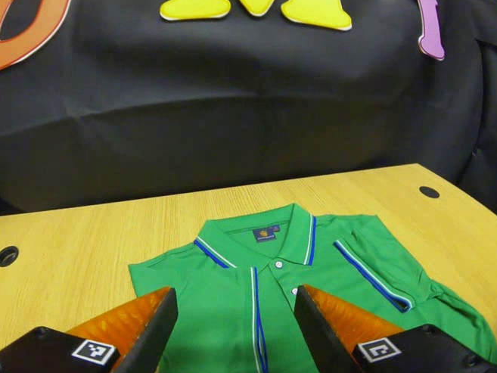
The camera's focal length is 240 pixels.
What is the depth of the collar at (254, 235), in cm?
30.9
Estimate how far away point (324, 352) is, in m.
0.08
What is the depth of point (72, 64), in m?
0.24
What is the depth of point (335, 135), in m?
0.43
